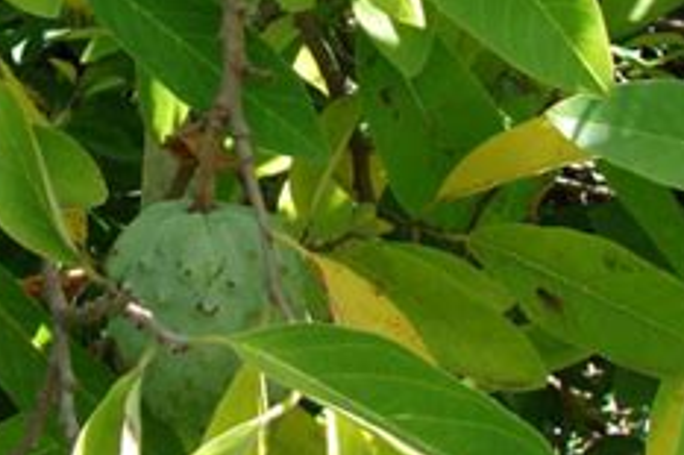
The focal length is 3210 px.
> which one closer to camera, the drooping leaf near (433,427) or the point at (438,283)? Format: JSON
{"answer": "drooping leaf near (433,427)"}
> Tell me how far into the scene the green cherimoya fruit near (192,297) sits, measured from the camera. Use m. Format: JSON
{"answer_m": 1.26}
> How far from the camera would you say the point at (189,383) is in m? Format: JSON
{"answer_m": 1.24}
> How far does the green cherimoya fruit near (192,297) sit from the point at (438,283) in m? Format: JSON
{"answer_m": 0.19}
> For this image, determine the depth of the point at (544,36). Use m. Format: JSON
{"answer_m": 1.26}
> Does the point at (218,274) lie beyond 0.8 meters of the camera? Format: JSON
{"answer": true}
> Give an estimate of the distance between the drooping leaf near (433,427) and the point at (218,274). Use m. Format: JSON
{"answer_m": 0.16}
